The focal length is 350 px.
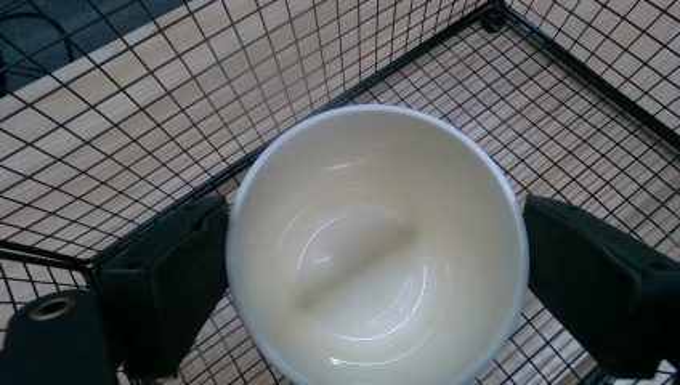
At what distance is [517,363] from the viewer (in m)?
0.171

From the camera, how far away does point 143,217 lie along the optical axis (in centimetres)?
21.0

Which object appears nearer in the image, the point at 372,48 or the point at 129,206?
the point at 129,206

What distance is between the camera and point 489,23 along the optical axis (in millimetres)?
244

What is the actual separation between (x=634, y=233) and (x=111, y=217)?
0.962ft

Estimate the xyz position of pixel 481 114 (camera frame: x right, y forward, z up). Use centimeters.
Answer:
(9.0, 22.1, 5.0)

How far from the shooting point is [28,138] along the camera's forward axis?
0.236m

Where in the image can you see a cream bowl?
[377, 199]

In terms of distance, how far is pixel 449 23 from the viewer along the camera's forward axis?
0.816 feet

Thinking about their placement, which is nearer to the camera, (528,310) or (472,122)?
(528,310)

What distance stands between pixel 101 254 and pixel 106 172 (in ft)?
0.186

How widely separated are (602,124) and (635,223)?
0.209 ft

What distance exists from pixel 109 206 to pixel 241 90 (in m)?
0.111

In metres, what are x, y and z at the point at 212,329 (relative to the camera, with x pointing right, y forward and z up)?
(-0.067, 0.182, -0.072)

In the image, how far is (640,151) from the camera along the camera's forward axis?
20.5 centimetres

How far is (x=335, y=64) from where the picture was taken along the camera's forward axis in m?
0.240

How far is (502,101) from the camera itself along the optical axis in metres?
0.223
